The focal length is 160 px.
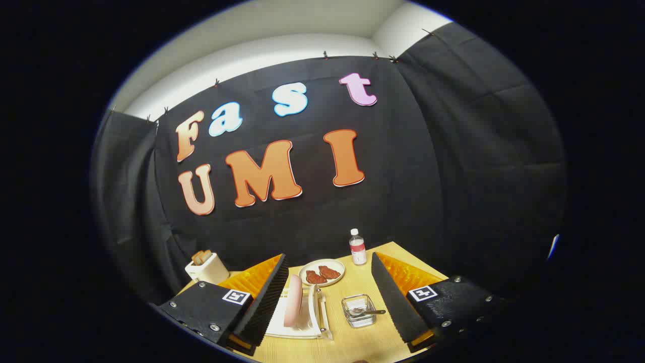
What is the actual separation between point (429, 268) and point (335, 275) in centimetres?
34.0

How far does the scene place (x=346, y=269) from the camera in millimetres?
578

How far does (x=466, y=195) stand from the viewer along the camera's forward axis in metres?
0.554

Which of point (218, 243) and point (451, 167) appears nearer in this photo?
point (451, 167)

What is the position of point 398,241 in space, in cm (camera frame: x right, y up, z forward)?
(38.0, -32.2, 76.9)

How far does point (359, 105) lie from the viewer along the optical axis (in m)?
0.714

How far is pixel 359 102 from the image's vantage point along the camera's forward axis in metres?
0.713

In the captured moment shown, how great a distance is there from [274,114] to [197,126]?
484 mm

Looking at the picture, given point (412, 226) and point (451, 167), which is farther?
point (412, 226)

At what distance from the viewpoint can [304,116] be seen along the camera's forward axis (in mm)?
697

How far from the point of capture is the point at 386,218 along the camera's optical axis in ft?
2.481

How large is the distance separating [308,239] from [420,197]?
604 millimetres

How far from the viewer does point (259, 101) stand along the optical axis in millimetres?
676

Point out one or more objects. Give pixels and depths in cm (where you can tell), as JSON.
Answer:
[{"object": "small clear basket", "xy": [359, 311]}, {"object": "small bottle", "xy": [358, 247], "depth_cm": 55.8}, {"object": "white dish rack", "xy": [302, 327]}, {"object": "pale dish", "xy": [322, 273], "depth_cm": 56.0}, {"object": "desk", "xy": [373, 343]}, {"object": "toaster", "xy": [206, 267], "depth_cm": 45.8}]

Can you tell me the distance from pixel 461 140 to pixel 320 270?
0.895 m

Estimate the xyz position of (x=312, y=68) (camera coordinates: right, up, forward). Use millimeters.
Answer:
(-81, 774, 685)

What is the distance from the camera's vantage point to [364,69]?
70.4 centimetres
